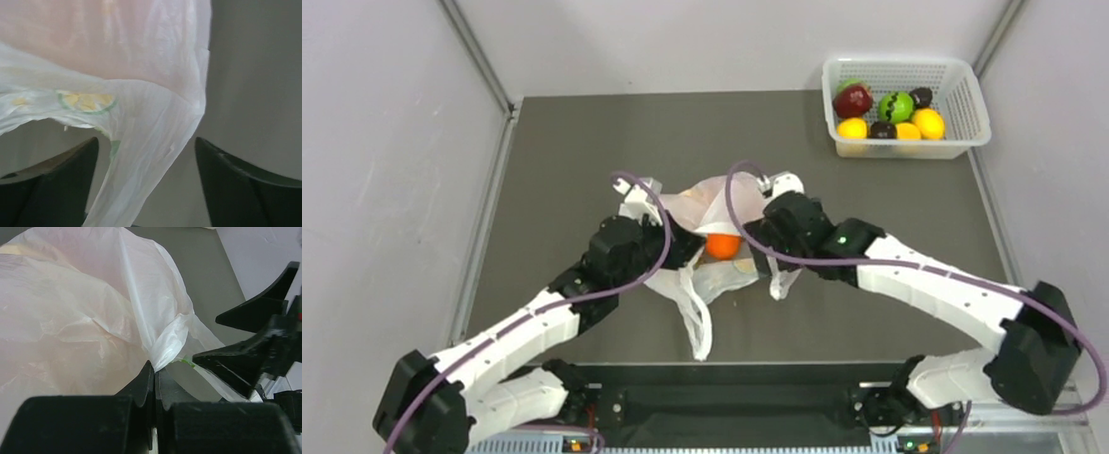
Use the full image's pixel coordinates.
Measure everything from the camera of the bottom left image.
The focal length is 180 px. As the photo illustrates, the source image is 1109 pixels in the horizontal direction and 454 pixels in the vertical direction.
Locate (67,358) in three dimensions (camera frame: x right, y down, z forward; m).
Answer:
(-0.116, 0.026, 0.251)

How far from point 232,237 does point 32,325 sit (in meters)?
0.751

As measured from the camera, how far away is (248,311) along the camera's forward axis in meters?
0.266

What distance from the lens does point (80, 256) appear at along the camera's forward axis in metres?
0.270

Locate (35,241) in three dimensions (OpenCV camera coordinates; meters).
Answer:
(-0.168, -0.141, 0.266)

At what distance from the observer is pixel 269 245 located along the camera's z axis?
63.0cm

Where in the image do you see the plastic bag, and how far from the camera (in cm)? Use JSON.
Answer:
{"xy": [165, 347], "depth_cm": 14.0}

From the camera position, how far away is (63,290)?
0.864ft

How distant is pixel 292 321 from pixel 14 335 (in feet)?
0.991

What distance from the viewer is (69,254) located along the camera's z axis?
271mm

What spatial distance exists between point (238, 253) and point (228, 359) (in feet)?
2.163

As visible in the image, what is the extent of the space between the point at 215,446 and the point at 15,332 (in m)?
0.276

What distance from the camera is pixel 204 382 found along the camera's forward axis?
437 millimetres

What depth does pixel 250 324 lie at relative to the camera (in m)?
0.276

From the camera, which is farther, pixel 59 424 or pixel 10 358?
pixel 10 358

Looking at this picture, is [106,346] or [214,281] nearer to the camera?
[106,346]

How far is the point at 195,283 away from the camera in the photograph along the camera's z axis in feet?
1.654

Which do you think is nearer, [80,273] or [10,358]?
[10,358]
